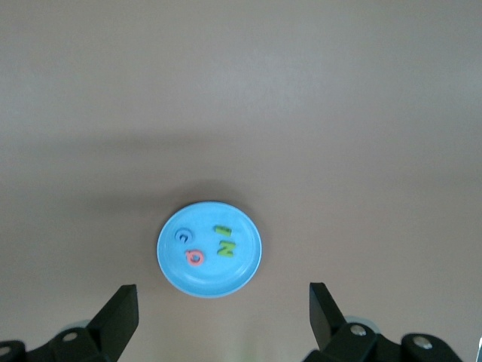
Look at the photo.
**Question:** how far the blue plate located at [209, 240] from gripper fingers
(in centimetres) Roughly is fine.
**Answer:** 41 cm

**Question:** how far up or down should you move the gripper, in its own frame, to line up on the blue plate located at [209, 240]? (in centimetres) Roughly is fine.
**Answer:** down: 10 cm

